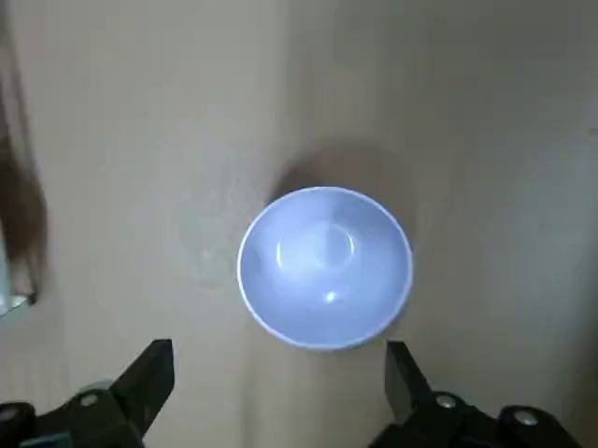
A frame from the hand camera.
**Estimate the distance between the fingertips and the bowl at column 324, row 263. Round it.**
7 inches

